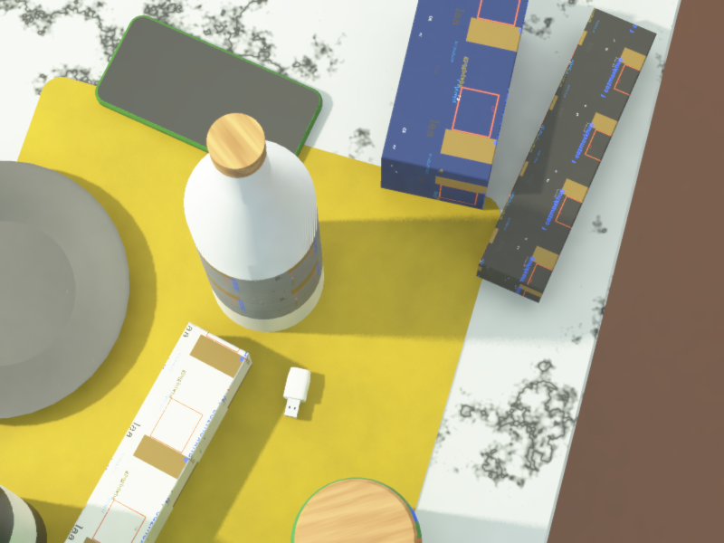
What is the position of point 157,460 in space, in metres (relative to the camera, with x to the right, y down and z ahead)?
(-0.130, 0.120, 1.170)

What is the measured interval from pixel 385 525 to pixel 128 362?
0.829 feet

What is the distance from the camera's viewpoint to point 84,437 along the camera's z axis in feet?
3.98

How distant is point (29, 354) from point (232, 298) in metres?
0.16

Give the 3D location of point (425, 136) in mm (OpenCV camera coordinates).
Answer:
(41, -87, 1188)

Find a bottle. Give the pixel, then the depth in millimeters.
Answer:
[255, 226], 1022 millimeters

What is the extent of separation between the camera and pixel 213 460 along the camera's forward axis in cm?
121.1

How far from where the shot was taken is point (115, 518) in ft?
3.81

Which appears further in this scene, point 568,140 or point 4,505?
point 568,140

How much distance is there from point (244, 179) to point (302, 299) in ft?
0.74

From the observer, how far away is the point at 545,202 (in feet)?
3.98

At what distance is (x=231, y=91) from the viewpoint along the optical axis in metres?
1.26

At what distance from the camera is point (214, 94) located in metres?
1.26

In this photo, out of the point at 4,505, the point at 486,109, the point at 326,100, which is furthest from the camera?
the point at 326,100

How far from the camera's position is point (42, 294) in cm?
123.3

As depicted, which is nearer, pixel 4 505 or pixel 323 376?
pixel 4 505

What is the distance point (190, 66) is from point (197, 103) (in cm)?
2.7

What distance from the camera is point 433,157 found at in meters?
1.19

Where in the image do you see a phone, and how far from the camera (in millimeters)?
(201, 88), 1263 millimeters
